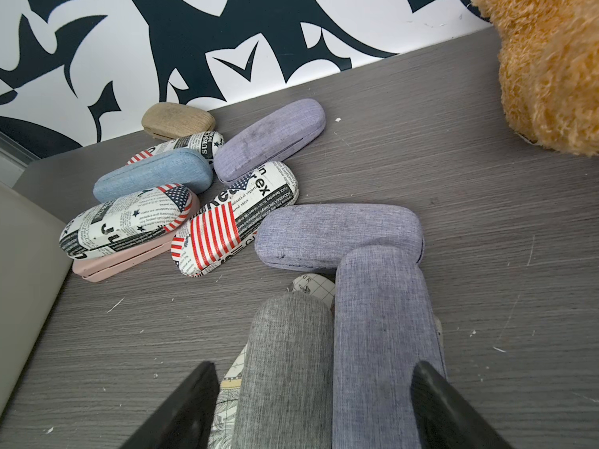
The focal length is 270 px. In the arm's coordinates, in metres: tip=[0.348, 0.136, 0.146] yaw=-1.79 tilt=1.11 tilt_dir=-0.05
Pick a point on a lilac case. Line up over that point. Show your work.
Lilac case: pixel (380, 352)
Spot straight below the gripper: (356, 390)
Gap right in the picture ~ 0.015 m
Gap up in the picture ~ 0.017 m
Picture right, in the arm's axes = (cos(yaw), sin(yaw)) = (cos(-1.79), sin(-1.79)) = (-0.217, -0.976)
Picture up, in the arm's axes = (-sin(yaw), cos(yaw)) = (0.976, -0.217)
Move = gap right * picture right + gap up * picture up = 0.015 * (-0.217, -0.976) + 0.017 * (0.976, -0.217) = (0.013, -0.018) m
Target = tip + move = (0.348, 0.136) + (0.013, -0.018) = (0.361, 0.118) m
Length of the move = sqrt(0.013**2 + (-0.018)**2) = 0.022 m
Already lined up (within 0.02 m)? 0.022 >= 0.02, so no
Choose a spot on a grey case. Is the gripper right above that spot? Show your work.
Grey case: pixel (285, 377)
Spot straight below the gripper: (356, 390)
Gap right in the picture ~ -0.041 m
Gap up in the picture ~ 0.006 m
Picture right, in the arm's axes = (cos(yaw), sin(yaw)) = (cos(-1.79), sin(-1.79)) = (-0.217, -0.976)
Picture up, in the arm's axes = (-sin(yaw), cos(yaw)) = (0.976, -0.217)
Move = gap right * picture right + gap up * picture up = -0.041 * (-0.217, -0.976) + 0.006 * (0.976, -0.217) = (0.015, 0.039) m
Target = tip + move = (0.348, 0.136) + (0.015, 0.039) = (0.363, 0.175) m
Length of the move = sqrt(0.015**2 + 0.039**2) = 0.042 m
Lined up (within 0.02 m)? 0.042 >= 0.02, so no
